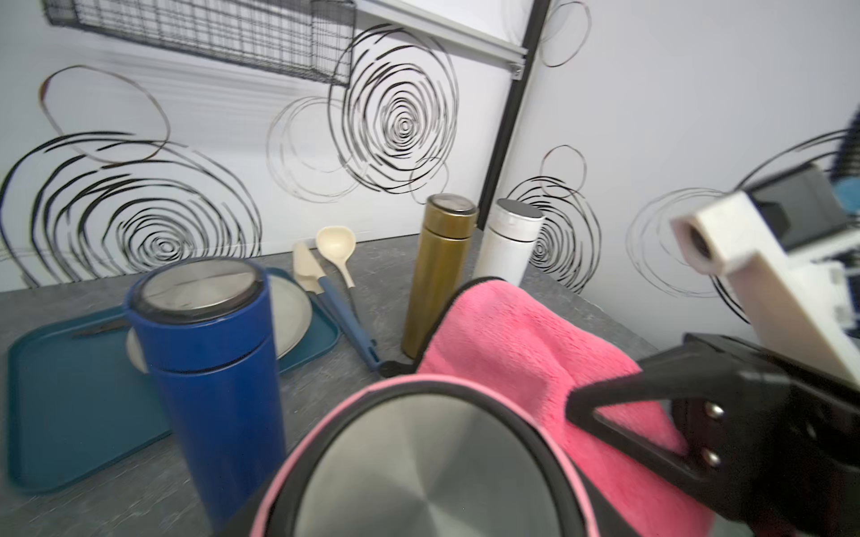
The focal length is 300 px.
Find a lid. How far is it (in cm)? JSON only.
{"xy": [449, 213], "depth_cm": 33.2}
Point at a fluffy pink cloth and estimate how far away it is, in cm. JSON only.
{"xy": [533, 359], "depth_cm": 18.1}
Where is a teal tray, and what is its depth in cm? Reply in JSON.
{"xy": [85, 409], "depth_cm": 30.1}
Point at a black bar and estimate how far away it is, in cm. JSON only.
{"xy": [509, 105], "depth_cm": 79.2}
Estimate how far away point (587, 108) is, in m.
0.666
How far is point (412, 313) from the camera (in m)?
0.414
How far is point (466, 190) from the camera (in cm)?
87.2
